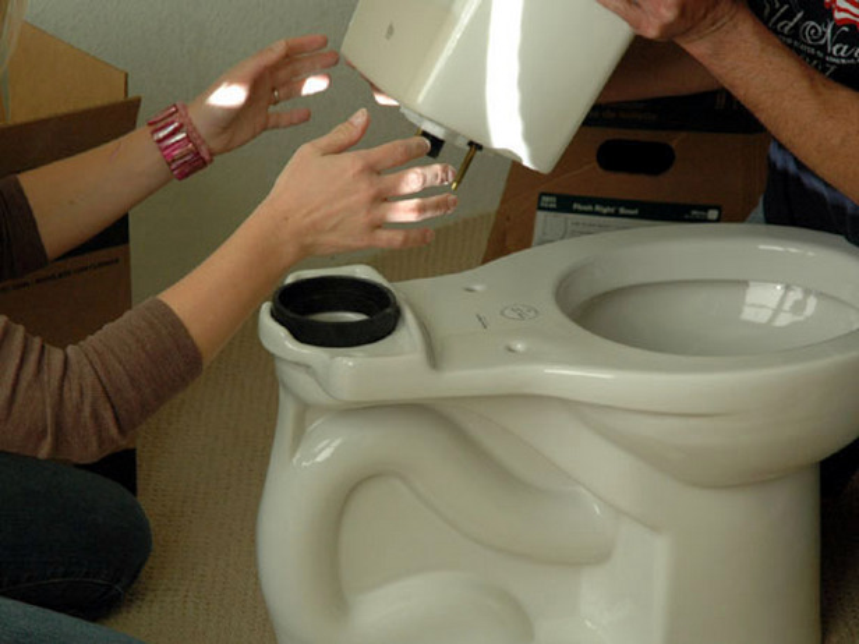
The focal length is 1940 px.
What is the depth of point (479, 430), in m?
1.841
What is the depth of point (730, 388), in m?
1.703
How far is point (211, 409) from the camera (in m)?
2.357
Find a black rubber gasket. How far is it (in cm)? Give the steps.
Position in the image: (336, 300)
Edges: (272, 307), (399, 314)
Size in pixels = √((399 − 272)² + (314 − 307)²) = 127 px
True size ≈ 11.8 cm
Depth = focal length × true size / size in pixels = 1940 × 11.8 / 127 = 180.3 cm
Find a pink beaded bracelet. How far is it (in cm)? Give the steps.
Position in the image: (180, 141)
Edges: (163, 110), (194, 172)
Size in pixels = √((194 − 163)² + (172 − 110)²) = 69 px
True size ≈ 6.8 cm
Depth = focal length × true size / size in pixels = 1940 × 6.8 / 69 = 191.2 cm
